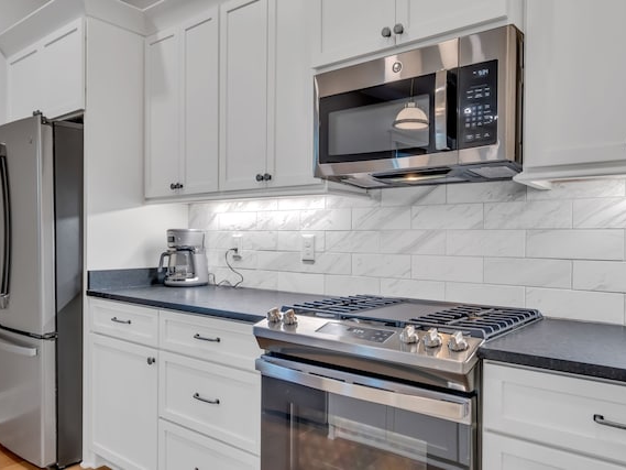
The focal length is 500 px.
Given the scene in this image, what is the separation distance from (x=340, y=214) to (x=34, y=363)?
5.67 ft

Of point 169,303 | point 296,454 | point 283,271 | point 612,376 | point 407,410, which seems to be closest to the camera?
point 612,376

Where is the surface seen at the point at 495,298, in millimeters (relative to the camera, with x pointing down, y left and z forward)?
(244, -698, 1907)

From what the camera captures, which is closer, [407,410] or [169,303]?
[407,410]

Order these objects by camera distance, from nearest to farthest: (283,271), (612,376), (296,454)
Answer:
(612,376) → (296,454) → (283,271)

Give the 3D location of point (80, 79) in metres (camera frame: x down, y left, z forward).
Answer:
(-0.81, 1.21, 2.56)

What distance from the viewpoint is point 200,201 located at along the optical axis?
2.66 m

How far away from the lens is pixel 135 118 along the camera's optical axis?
275 cm

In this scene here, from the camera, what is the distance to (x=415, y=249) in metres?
2.11

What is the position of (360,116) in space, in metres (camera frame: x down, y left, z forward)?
(-0.44, -0.17, 1.83)

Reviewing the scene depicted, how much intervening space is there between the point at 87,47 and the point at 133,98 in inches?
13.1

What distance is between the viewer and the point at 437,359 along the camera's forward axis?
1.26m

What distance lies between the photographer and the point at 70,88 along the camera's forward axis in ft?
8.61

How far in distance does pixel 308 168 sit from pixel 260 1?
83cm

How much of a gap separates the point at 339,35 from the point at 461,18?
48 centimetres

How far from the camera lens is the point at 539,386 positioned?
120cm

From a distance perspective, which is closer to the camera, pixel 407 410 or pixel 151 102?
pixel 407 410

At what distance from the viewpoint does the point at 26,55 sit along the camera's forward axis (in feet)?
9.90

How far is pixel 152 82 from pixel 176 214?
0.76 m

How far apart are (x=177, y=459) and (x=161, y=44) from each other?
210 centimetres

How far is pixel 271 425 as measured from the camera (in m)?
1.71

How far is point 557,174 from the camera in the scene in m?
1.49
